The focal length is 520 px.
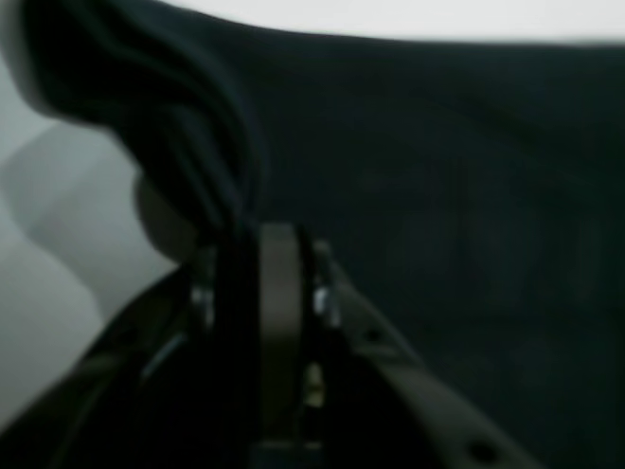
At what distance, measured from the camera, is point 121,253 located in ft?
0.58

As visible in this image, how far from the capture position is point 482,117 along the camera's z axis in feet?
0.57

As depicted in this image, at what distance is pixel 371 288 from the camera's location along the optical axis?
0.512ft

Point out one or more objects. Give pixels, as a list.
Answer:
- black cloth (488, 201)

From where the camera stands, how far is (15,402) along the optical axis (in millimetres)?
165

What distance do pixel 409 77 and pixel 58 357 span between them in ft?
0.50

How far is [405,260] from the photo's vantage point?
0.522ft

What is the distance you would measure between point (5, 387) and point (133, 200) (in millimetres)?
80

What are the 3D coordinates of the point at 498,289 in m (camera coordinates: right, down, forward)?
(0.055, 0.017, 0.163)

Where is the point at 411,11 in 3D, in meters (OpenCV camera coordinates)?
(0.035, -0.082, 0.200)

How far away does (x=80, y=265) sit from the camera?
0.18 metres

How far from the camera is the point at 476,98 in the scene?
175 millimetres

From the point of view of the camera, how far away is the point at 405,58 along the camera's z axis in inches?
6.81
